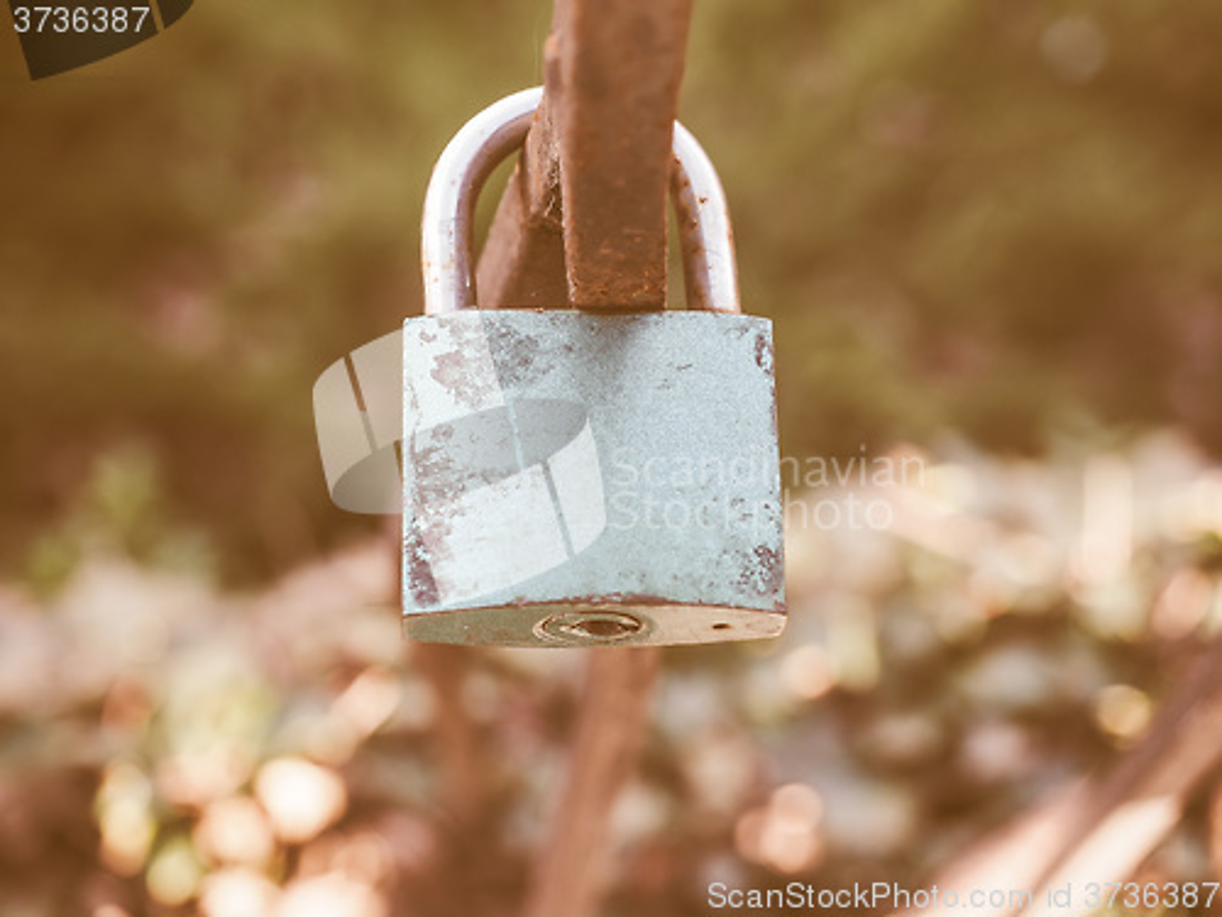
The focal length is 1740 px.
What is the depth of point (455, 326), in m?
0.180
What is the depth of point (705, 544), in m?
0.176
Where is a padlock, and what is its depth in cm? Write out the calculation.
Pixel: (585, 441)
Edges: (507, 99), (634, 641)
Size in the image = √((634 - 507)² + (641 - 99)²) = 557 px
Actual size ≈ 5.6 cm
Depth = focal length · actual size / size in the image = 1740 · 5.6 / 557 = 17.5 cm
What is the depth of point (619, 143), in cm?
14.8
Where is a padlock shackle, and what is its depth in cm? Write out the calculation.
Pixel: (509, 138)
Edges: (426, 194), (729, 228)
Size in the image = √((729 - 426)² + (228 - 194)²) = 305 px
Actual size ≈ 3.3 cm
Depth = focal length · actual size / size in the image = 1740 · 3.3 / 305 = 18.8 cm
